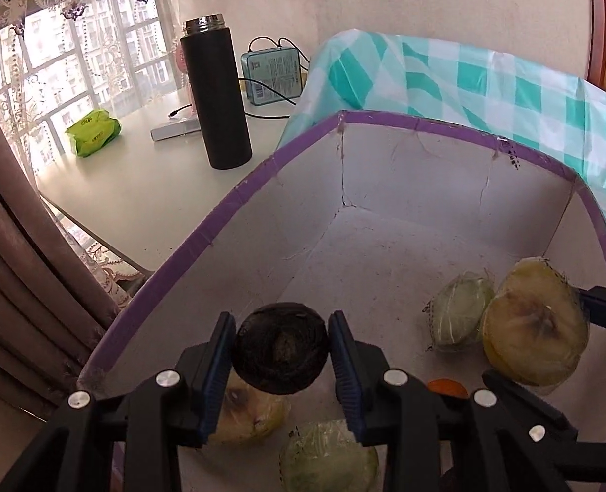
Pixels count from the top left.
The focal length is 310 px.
**how far apart the dark round fruit located at (282,348) and the white desk located at (145,187)
Round it. Reply in plain English.**
Between the dark round fruit located at (282,348) and the white desk located at (145,187), the distance is 41cm.

**Could you figure out which of the dark round fruit located at (282,348) and the white cardboard box located at (383,237) is farther away? Reply in plain English.**
Ranking the dark round fruit located at (282,348) and the white cardboard box located at (383,237) by depth, the farther comes out as the white cardboard box.

**How far does the white cardboard box located at (383,237) sit from the surface at (254,378)? Round it. Reply in plain English.**
A string stretched from the surface at (254,378) to the white cardboard box located at (383,237) would measure 24cm.

**What is the depth value of the green packet located at (93,131)? Round it. Reply in plain English.**
The range from the camera to the green packet located at (93,131) is 57cm.

**Quick one: depth of the white desk located at (145,187)? Round it. Reply in plain English.**
The distance between the lens and the white desk located at (145,187) is 41cm.

**camera to the surface at (146,313) longer than camera to the surface at (254,378)? (yes/no)**
Yes

**Tell me if the black flask located at (218,93) is nearer to the camera than 78cm. (yes/no)**
Yes

**Tell me the distance from the viewpoint to the surface at (259,345). Round it. Reply in plain English.**
Looking through the camera, the surface at (259,345) is about 10cm away.

